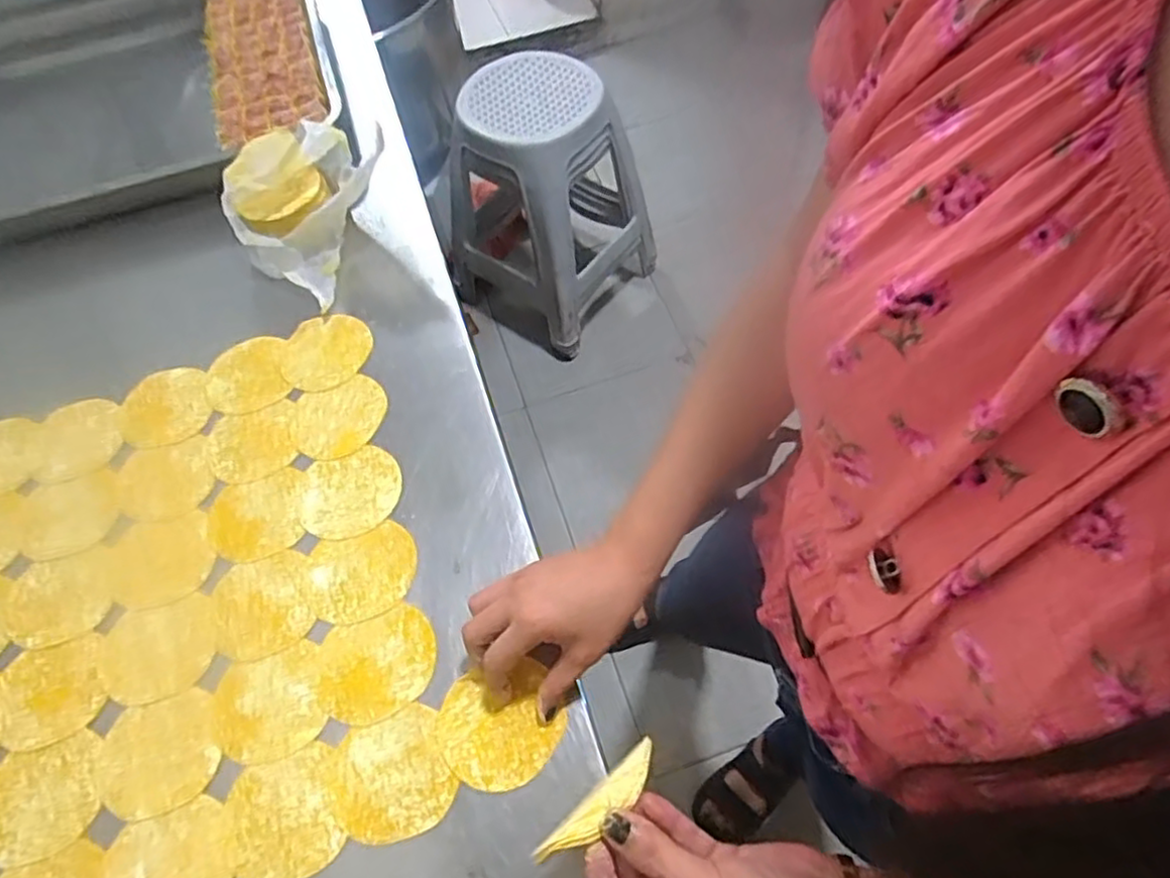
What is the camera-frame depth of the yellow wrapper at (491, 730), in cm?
45.7
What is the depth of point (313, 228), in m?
0.632
